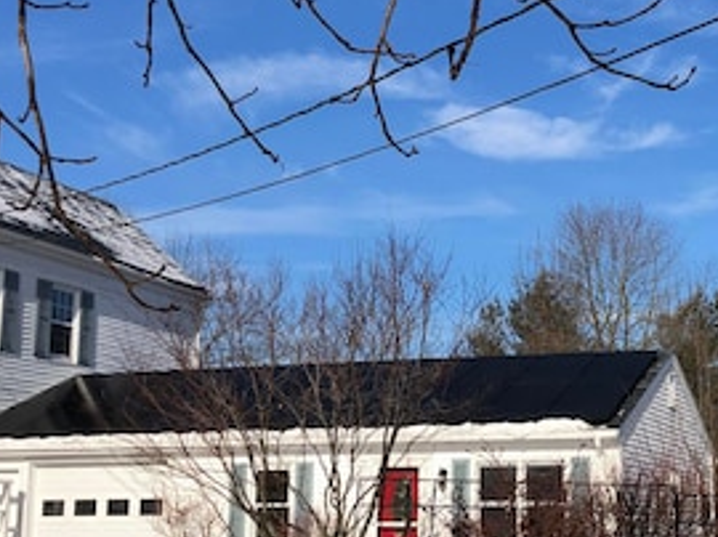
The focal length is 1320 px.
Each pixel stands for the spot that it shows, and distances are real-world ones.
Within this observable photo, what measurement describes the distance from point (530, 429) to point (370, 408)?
11.2 ft

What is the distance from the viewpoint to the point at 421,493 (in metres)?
20.1

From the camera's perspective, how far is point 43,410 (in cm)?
2402

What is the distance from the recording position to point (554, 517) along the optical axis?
10.6 metres

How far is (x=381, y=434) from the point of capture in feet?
59.4

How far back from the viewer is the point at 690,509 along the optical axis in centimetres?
1054

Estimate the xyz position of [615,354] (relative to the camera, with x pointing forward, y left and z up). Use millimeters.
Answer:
(22737, -4478, -1509)

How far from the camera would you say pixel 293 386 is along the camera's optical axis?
18.2m

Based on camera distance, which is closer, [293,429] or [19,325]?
[293,429]

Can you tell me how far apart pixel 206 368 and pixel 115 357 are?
9509mm

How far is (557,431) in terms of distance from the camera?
1935 cm

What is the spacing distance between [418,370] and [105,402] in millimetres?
9224

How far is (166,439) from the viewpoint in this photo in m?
21.3

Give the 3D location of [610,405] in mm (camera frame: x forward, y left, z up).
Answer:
(19598, -3783, -2064)

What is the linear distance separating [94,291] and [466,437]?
1016 cm

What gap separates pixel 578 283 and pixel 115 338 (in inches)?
627

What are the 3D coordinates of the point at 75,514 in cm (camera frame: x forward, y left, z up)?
(2280, 473, -416)

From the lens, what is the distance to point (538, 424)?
767 inches

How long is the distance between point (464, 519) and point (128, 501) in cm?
1261
